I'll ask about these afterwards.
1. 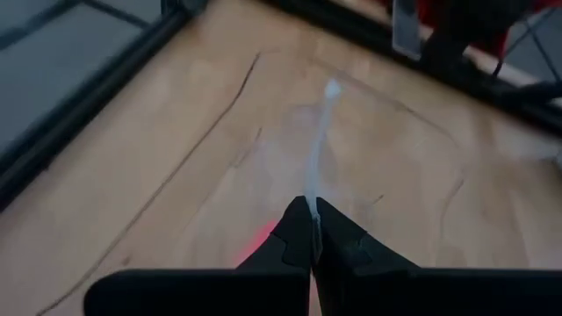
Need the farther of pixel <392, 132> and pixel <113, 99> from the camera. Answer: pixel <392, 132>
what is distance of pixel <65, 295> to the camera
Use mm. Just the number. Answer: 182
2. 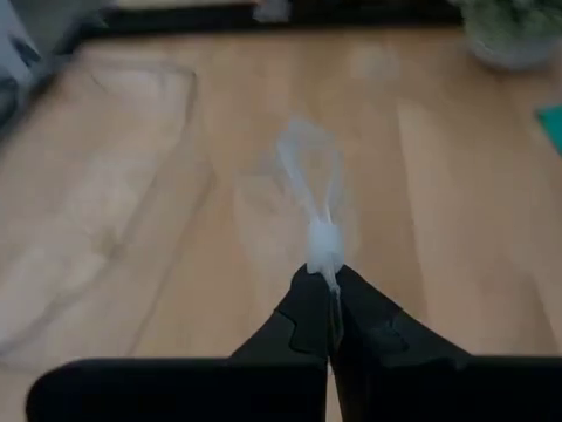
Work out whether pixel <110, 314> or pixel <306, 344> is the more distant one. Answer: pixel <110, 314>
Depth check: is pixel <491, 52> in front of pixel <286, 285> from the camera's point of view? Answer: no
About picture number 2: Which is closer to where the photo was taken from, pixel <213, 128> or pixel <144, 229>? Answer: pixel <144, 229>
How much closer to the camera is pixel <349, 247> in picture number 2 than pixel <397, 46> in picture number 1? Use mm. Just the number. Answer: 129
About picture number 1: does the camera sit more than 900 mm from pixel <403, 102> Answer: no
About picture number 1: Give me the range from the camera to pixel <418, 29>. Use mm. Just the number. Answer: 505
